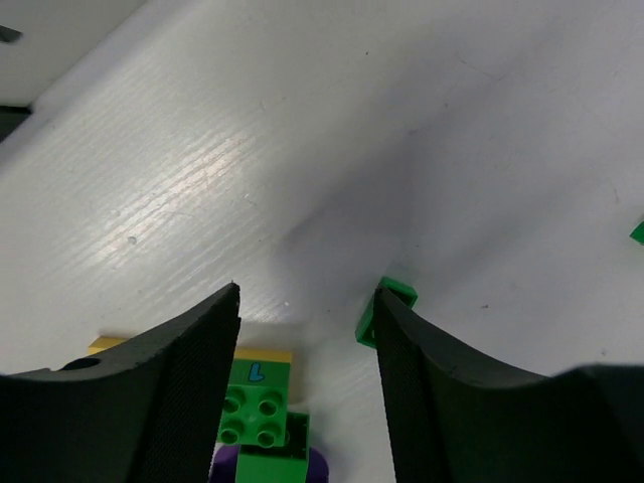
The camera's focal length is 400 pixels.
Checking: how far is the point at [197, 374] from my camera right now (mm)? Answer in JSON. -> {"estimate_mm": 101}
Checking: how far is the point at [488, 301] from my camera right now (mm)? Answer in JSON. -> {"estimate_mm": 188}
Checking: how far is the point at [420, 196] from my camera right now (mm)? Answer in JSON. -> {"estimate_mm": 175}
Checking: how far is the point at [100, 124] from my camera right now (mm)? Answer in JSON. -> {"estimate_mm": 166}
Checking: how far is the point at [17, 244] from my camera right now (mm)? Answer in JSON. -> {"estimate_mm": 180}
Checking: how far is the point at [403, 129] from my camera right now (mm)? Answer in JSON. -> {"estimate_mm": 167}
